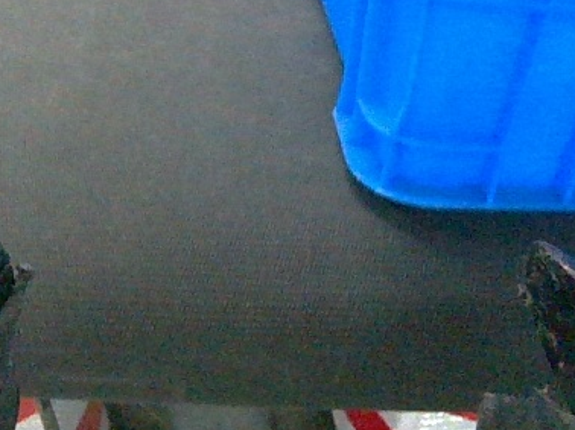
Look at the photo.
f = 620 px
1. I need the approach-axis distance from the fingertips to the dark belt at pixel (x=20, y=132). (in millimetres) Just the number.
178
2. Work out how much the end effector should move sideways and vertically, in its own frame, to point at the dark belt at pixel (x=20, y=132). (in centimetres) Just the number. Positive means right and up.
[-10.2, -8.0]
